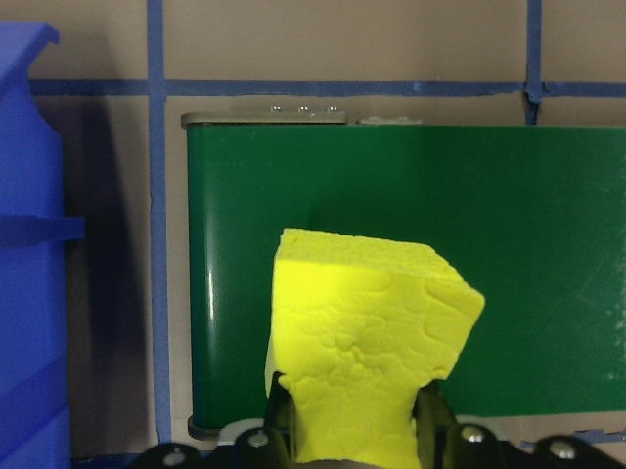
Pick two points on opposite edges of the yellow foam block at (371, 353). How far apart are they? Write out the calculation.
Actual span ≈ 5.6 cm
Edge pixels: (270, 342), (454, 363)
Span in pixels = √((454 - 270)² + (363 - 342)²) = 185 px
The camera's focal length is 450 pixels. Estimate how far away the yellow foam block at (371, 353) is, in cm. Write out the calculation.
Depth = focal length × actual span / span in pixels = 450 × 5.6 / 185 = 13.6 cm
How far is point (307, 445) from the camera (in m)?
0.142
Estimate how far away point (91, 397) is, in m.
0.289
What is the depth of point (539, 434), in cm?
30.5
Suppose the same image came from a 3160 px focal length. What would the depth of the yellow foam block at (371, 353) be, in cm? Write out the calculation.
Depth = focal length × actual span / span in pixels = 3160 × 5.6 / 185 = 95.7 cm
